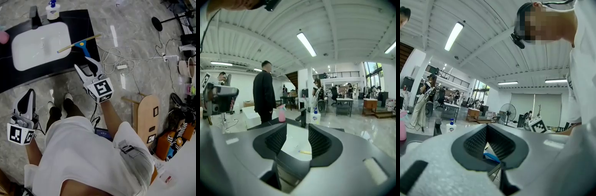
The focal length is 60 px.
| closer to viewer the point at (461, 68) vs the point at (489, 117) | the point at (461, 68) |
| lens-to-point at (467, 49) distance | 1.8m |
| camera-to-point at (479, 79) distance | 4.0m |
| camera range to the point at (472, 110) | 3.2m |
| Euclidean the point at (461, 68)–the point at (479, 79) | 1.4m |
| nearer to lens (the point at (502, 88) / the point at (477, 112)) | the point at (477, 112) |
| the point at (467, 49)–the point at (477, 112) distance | 3.2m |
